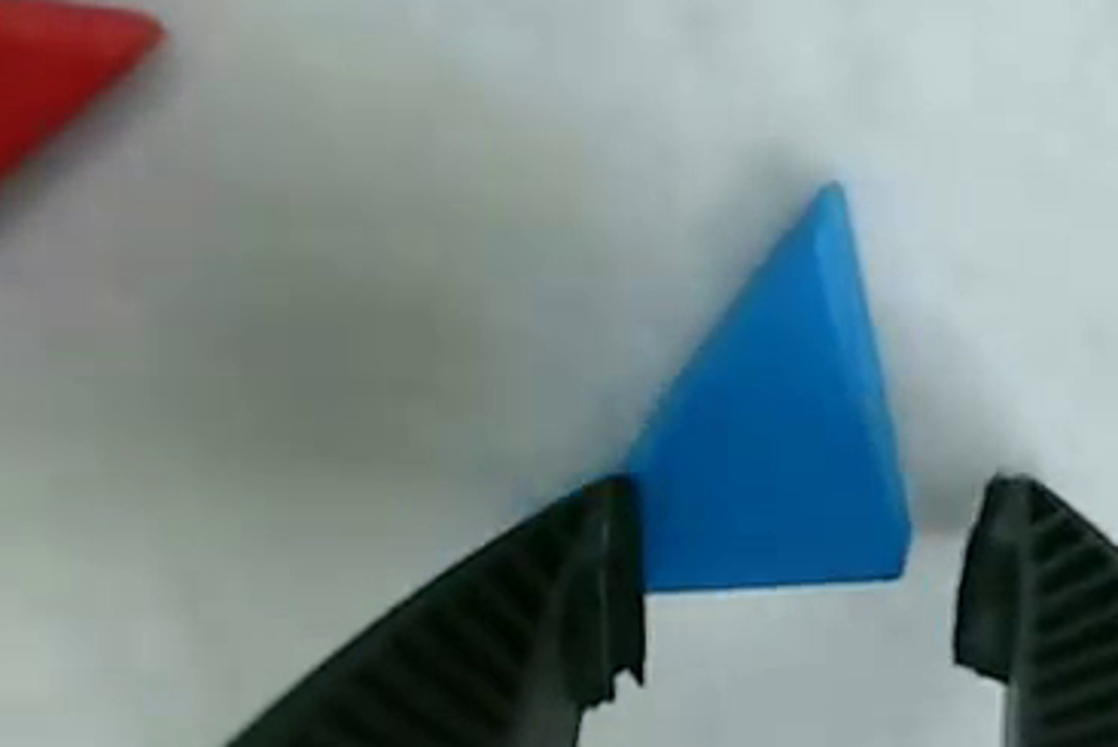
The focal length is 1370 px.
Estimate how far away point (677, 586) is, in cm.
12.2
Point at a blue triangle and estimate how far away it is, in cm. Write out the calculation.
Position in the image: (775, 434)
Edge pixels: (654, 412), (886, 378)
Size in the image = √((886 - 654)² + (412 - 378)²) = 234 px
Actual size ≈ 2.0 cm
Depth = focal length · actual size / size in the image = 1370 · 2.0 / 234 = 11.7 cm
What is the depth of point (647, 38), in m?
0.099
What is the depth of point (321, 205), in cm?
10.9
